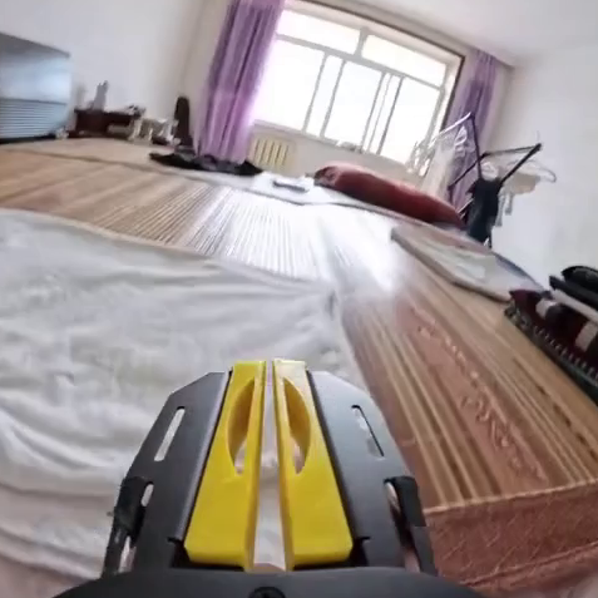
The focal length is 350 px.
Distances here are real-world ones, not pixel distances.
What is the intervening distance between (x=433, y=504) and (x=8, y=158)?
149.1 centimetres

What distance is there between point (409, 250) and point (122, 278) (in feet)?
2.510

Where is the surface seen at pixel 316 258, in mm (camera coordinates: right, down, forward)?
(35, -81, 711)

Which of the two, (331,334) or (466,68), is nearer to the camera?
(331,334)

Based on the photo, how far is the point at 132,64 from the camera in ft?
8.673

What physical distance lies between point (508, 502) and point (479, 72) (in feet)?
16.140

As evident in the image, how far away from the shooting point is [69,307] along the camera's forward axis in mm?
350

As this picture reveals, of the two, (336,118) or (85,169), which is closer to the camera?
(85,169)

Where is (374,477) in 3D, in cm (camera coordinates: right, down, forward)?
(1.7, 3.9, 7.2)

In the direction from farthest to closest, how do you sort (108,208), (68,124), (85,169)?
(68,124)
(85,169)
(108,208)

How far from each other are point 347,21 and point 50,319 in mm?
4850

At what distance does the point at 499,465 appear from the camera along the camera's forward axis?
27.5cm

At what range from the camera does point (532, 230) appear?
3096mm

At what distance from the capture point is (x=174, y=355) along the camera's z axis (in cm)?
32.9

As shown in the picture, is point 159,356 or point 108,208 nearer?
point 159,356

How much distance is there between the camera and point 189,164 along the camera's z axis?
4.833 feet

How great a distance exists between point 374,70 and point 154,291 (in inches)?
182.19

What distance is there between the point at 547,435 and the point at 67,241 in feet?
2.312

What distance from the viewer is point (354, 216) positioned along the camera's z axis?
4.007ft

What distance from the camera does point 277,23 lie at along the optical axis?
349.4 centimetres

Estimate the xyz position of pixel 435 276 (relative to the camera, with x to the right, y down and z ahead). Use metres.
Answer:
(0.323, -0.056, 0.809)

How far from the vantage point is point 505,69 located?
3.539 metres

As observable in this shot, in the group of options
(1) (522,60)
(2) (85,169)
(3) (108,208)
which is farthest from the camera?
(1) (522,60)
